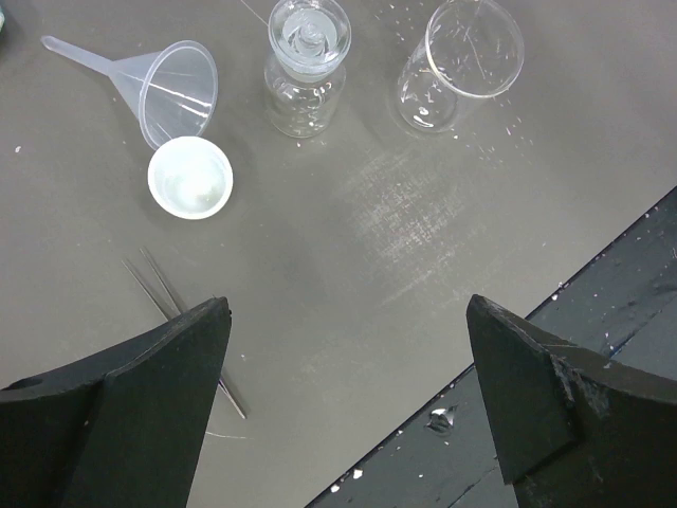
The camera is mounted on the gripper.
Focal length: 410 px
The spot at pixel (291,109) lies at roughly 24cm from the camera.
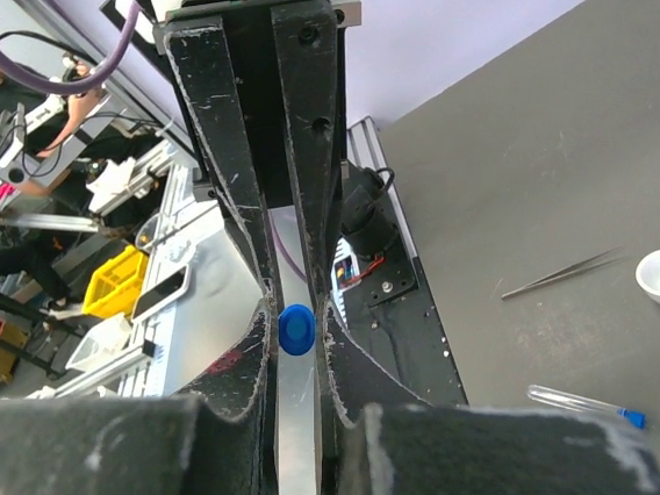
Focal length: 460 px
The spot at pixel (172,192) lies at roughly 119cm from the camera.
